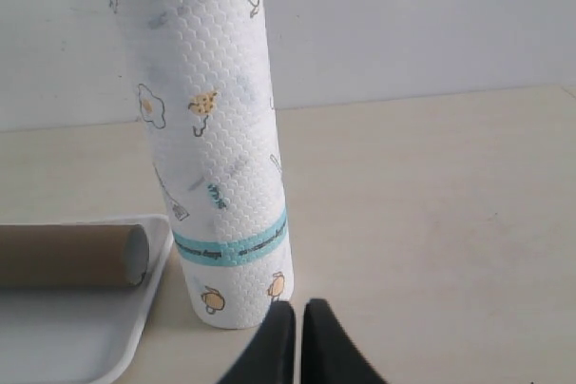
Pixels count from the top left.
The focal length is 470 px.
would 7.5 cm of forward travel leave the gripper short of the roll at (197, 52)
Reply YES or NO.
YES.

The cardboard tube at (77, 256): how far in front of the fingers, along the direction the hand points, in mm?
Around 234 mm.

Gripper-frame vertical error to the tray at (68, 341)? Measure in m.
Down by 0.144 m.

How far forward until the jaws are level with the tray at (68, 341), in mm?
Around 195 mm.

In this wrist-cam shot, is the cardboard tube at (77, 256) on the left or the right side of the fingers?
Left.

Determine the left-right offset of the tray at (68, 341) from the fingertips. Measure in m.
Left by 0.171 m.

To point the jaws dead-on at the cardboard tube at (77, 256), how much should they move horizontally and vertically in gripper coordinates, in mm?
Left by 173 mm, then down by 92 mm.

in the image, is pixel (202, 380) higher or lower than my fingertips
Lower.

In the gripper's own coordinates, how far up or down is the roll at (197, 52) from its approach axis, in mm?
Up by 63 mm.

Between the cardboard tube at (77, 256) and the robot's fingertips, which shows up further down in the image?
The robot's fingertips.

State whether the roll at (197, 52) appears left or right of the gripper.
Left.

